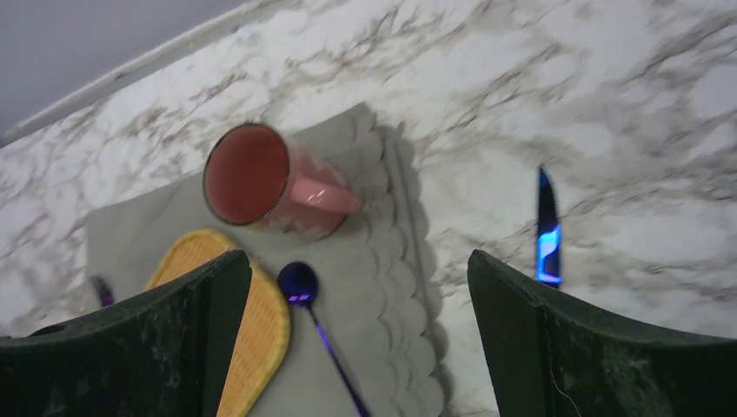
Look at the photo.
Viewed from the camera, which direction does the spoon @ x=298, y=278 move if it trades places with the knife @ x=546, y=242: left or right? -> right
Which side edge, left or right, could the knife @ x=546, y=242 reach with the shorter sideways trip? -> right
